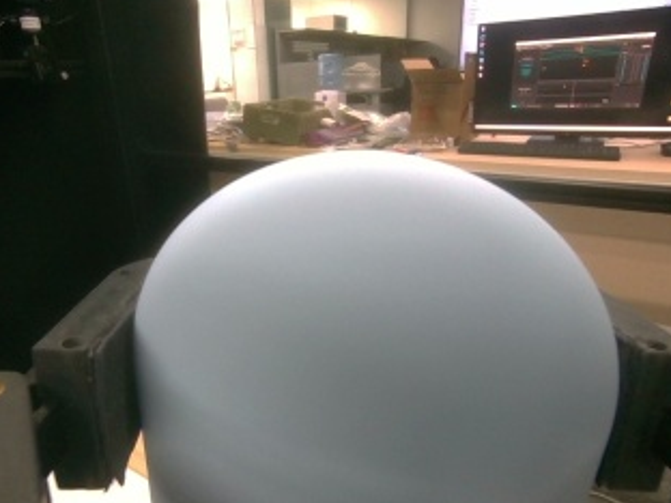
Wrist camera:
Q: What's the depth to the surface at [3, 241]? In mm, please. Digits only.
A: 1101
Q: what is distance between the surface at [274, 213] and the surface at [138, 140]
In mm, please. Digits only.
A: 1344
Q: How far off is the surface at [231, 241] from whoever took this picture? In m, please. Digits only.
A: 0.071
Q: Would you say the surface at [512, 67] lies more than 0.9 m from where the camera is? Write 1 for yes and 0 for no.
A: 1
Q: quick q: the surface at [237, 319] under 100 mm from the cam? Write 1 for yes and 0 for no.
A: 1
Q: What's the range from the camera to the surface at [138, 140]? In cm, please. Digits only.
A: 126.4
